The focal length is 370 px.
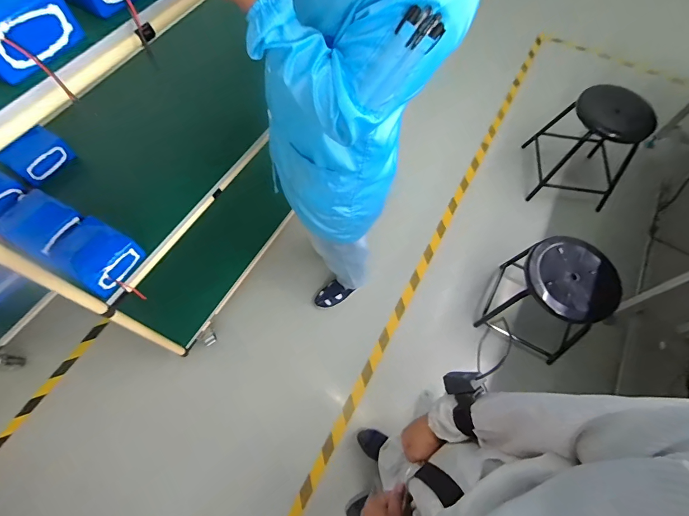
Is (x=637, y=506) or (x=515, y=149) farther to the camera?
(x=515, y=149)

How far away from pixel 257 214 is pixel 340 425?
90.1 centimetres

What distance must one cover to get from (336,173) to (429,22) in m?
0.37

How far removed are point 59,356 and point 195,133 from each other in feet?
3.91

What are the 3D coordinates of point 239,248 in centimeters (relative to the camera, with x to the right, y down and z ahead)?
(-44.5, -3.9, 155.3)

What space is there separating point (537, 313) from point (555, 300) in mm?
310

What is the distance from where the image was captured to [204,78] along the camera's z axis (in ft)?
3.16

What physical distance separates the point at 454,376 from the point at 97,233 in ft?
2.85

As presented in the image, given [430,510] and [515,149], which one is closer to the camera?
[430,510]

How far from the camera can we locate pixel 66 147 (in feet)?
3.34

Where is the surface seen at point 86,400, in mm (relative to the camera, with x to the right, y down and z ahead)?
(-1038, 574, 1482)

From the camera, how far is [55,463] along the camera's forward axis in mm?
1356

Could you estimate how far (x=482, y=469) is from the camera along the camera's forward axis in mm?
468

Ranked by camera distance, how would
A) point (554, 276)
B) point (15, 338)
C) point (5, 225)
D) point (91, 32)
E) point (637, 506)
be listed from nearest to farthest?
point (637, 506), point (91, 32), point (5, 225), point (554, 276), point (15, 338)

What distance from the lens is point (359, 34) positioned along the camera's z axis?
49.9 cm

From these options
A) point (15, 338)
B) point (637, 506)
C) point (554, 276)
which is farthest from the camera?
point (15, 338)

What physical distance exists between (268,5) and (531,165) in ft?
5.33

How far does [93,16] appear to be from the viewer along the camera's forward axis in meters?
0.64

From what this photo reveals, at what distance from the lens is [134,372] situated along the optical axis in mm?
1584

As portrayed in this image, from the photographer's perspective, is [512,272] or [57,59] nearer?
[57,59]

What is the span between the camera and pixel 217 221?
4.828 feet

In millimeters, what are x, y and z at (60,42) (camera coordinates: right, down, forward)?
(-435, -330, 562)

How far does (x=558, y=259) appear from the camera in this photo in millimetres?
1226
